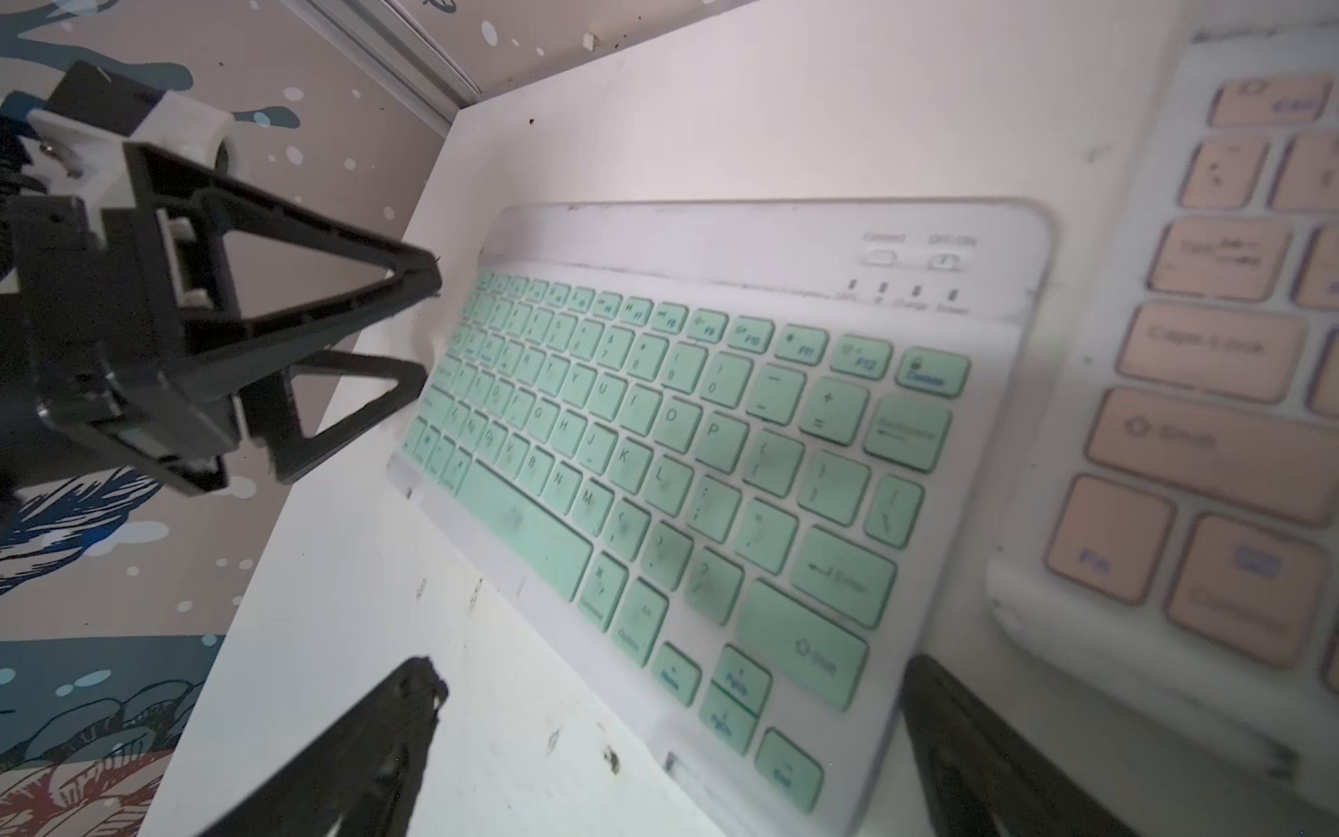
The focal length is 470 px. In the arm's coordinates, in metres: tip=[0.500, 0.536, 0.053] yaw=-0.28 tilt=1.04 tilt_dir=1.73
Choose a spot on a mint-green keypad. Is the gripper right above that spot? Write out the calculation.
Mint-green keypad: at (688, 450)
Going straight down, the gripper lands at: (741, 675)
Offset right in the picture ≈ -0.012 m
Offset up in the picture ≈ 0.058 m
Picture right, in the arm's axes = (cos(yaw), sin(yaw)) = (cos(-0.28), sin(-0.28)) = (0.961, -0.276)
Picture up, in the arm's axes = (-sin(yaw), cos(yaw)) = (0.276, 0.961)
Move = offset right · picture right + offset up · picture up = -0.012 · (0.961, -0.276) + 0.058 · (0.276, 0.961) = (0.004, 0.059) m
New position = tip + move = (0.500, 0.536) + (0.004, 0.059) = (0.504, 0.595) m
Length of the move = √(0.004² + 0.059²) = 0.059 m
Lined up (within 0.02 m)? 0.059 ≥ 0.02, so no
